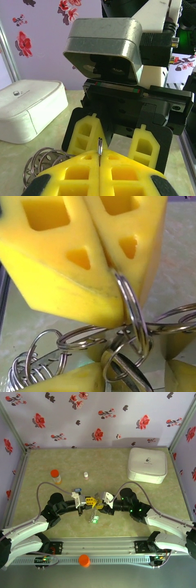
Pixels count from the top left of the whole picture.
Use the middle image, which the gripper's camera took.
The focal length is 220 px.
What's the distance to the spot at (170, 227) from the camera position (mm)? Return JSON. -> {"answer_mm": 500}
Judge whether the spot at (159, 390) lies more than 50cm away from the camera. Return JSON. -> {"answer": false}
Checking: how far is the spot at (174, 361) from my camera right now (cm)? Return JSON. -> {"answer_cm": 8.4}
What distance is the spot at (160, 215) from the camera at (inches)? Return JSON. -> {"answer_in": 2.3}
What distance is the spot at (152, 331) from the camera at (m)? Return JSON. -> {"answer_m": 0.085}
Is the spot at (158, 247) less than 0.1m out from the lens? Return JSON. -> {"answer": true}
